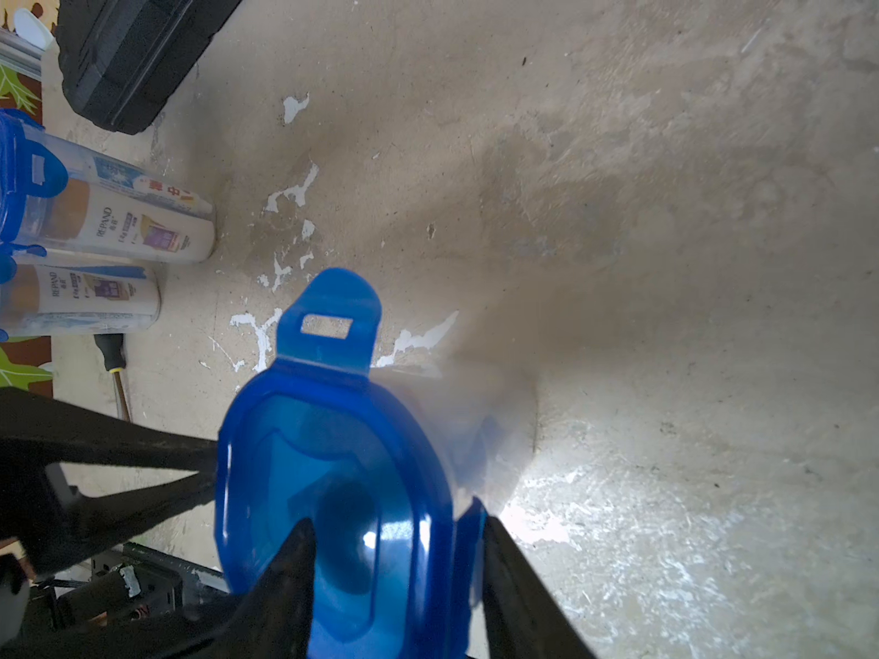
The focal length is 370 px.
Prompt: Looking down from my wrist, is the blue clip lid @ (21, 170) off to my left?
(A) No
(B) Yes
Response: B

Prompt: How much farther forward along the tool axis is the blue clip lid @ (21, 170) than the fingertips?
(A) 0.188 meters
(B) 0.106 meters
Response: A

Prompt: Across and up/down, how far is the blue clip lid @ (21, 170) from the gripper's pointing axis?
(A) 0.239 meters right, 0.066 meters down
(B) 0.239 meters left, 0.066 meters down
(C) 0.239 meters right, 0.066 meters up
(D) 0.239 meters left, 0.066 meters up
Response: D

